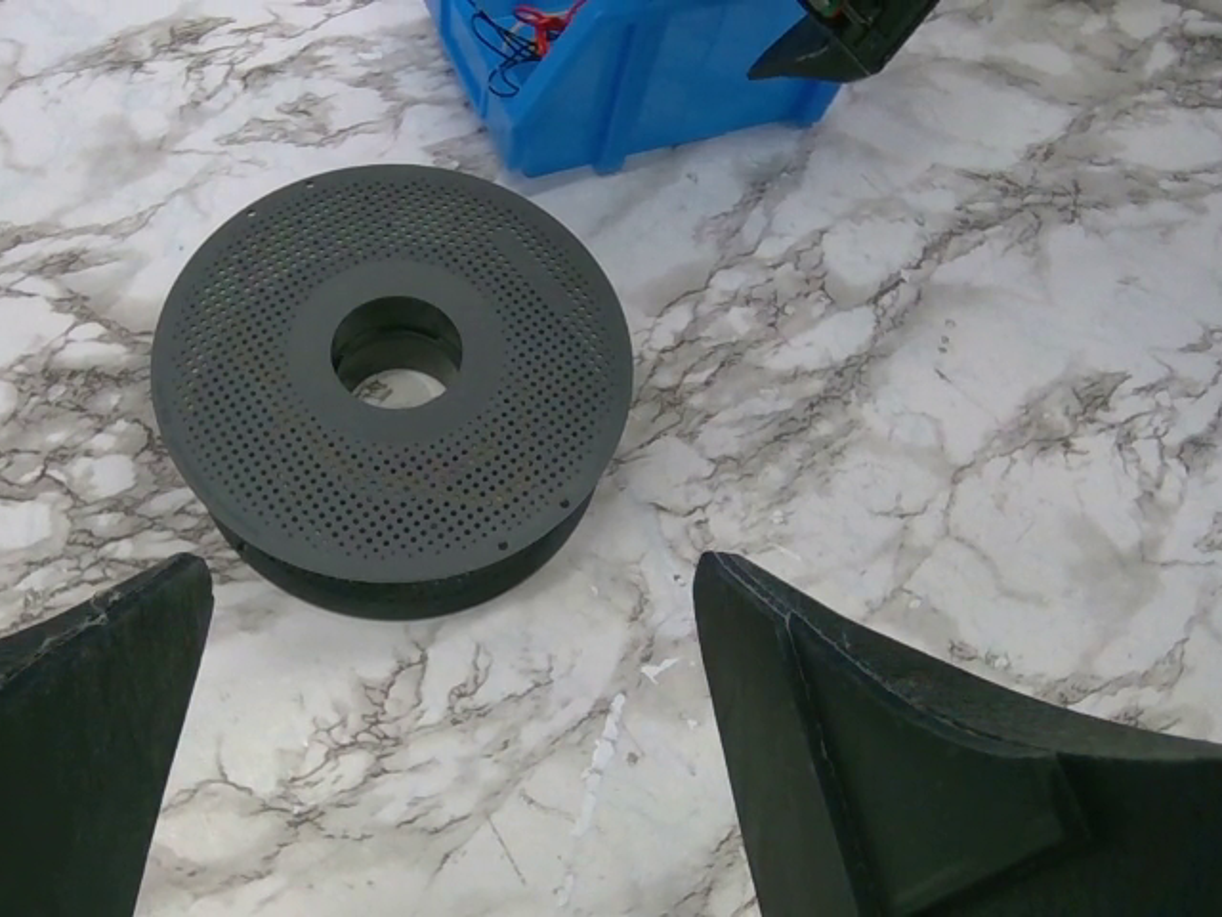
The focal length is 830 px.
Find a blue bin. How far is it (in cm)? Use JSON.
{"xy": [638, 86], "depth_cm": 42.8}
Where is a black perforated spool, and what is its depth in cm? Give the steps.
Pixel: (390, 266)
Endpoints: (179, 281), (592, 487)
Span in the image = √((592 - 179)² + (487 - 281)²) = 462 px
Actual span ≈ 19.4 cm
Depth = focal length · actual span / span in the image = 830 · 19.4 / 462 = 34.9 cm
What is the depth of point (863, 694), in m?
0.09
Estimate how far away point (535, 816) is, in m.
0.34
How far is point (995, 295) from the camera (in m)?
0.47
